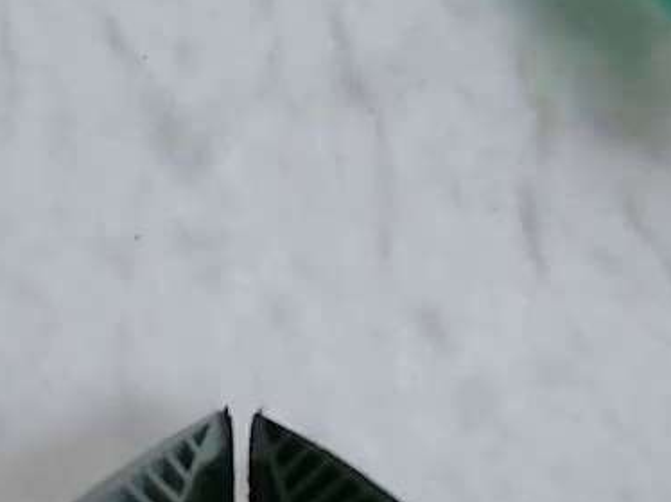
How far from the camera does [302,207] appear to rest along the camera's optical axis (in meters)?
0.170

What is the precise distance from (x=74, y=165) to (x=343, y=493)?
0.103 metres

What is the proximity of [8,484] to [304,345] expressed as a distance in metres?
0.069

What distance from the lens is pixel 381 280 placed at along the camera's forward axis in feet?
0.544

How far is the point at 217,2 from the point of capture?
0.180 m

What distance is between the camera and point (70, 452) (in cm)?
16.5

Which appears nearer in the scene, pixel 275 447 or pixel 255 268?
pixel 275 447

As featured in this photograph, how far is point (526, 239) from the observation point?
0.165 metres

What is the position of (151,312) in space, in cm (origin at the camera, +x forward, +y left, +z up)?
(16.9, 3.9, -1.3)

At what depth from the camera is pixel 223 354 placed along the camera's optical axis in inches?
6.53

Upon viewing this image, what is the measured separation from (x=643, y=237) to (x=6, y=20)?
14.6 centimetres

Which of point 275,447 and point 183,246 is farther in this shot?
point 183,246

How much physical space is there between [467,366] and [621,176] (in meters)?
0.048

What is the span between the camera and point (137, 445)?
0.536 ft

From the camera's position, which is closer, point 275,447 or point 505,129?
point 275,447

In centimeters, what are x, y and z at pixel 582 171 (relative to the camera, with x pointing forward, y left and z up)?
(16.6, -4.9, 1.6)

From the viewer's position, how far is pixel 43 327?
0.171 meters

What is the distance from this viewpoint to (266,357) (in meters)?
0.165

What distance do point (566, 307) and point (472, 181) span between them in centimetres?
3.1

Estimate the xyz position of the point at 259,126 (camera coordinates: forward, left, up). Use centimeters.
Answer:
(17.4, 1.6, 2.7)
